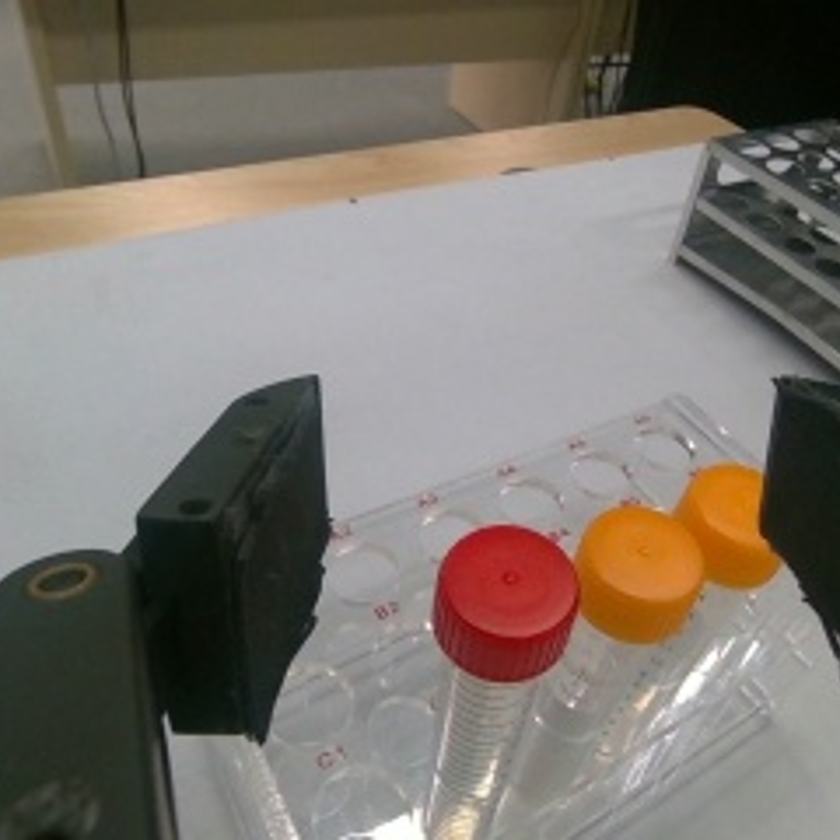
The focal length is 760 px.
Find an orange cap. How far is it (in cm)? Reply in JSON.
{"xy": [642, 579], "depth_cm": 11.9}
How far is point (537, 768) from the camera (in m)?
0.15
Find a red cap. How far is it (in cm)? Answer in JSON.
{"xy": [509, 579], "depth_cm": 10.8}
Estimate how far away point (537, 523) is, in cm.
19.4
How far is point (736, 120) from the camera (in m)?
1.32
